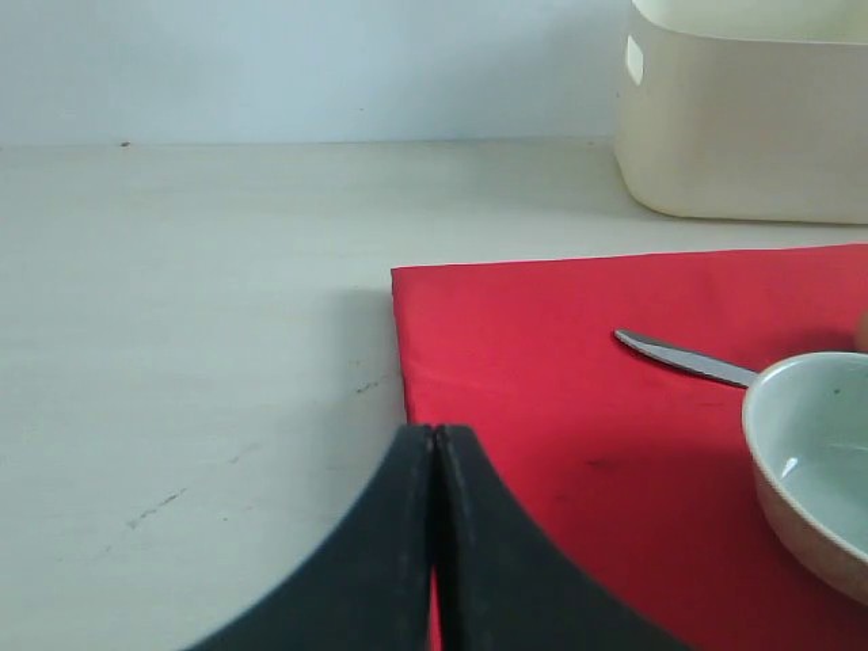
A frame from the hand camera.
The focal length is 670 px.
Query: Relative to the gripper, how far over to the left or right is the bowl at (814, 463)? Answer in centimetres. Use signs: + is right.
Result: 17.4
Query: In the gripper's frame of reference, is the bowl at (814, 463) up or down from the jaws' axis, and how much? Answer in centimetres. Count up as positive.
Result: -10.9
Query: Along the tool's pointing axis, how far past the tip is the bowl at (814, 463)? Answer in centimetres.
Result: 16.2
